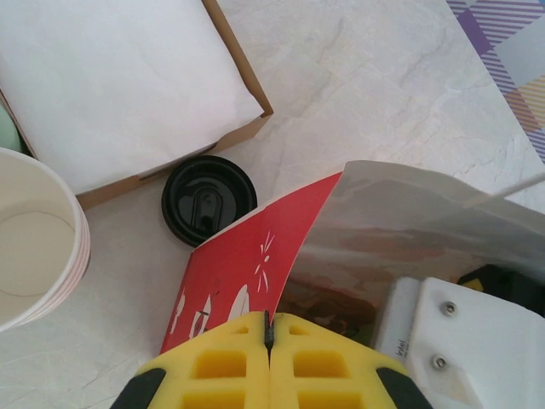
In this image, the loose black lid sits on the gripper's left.
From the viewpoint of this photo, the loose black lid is 33 cm away.
